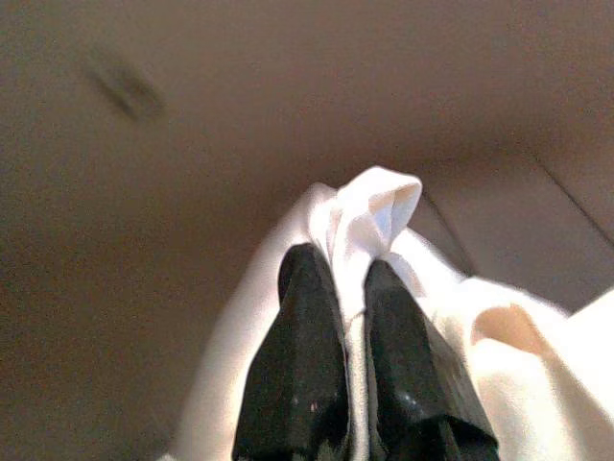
Could you estimate how far the spot at (400, 347) is from the camera (metres)?
0.064 m.

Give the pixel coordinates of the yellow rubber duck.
I can't spot any yellow rubber duck.

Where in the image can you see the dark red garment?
There isn't a dark red garment in this view.

From this vantage point, how far off is the spot at (348, 244) (metres)?
0.087 m.

At which pixel can you see the white garment, and how far away, in metres?
(369, 216), 0.093 m

